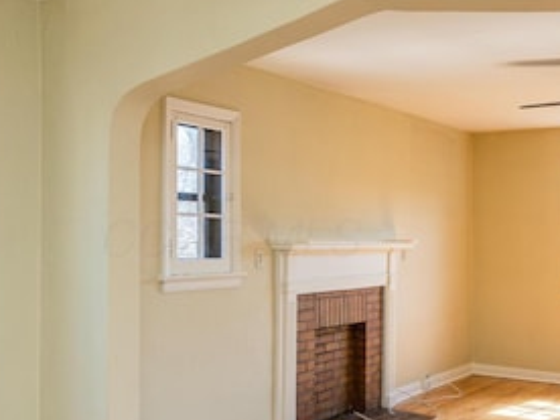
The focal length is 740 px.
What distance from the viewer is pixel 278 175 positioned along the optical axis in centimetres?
521

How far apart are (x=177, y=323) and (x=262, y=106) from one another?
162 cm

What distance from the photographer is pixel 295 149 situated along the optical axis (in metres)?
5.37

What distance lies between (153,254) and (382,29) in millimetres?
1783

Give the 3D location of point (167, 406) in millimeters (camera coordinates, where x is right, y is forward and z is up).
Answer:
(-674, 4311, -1175)

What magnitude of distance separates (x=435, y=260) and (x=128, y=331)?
182 inches

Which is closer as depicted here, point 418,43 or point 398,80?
point 418,43

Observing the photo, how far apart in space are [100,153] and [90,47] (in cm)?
51

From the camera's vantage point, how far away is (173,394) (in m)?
4.35

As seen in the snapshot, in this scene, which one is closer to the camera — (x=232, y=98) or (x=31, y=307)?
(x=31, y=307)

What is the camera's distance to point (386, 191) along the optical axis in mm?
6548

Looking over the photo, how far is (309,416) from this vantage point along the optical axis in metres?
5.61

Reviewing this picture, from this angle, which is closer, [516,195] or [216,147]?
[216,147]

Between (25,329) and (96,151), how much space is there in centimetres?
96

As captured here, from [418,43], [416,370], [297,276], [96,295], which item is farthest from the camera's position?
[416,370]

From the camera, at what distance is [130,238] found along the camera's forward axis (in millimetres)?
3442

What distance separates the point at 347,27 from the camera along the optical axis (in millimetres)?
3939

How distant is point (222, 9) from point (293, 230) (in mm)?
2554

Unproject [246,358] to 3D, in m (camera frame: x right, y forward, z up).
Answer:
(-0.23, 4.93, -1.00)

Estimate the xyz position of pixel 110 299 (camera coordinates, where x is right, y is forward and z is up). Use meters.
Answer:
(-0.79, 3.34, -0.41)

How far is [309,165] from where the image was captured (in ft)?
18.1

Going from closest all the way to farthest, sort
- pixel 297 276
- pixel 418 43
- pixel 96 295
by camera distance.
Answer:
pixel 96 295
pixel 418 43
pixel 297 276

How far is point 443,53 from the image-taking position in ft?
15.0
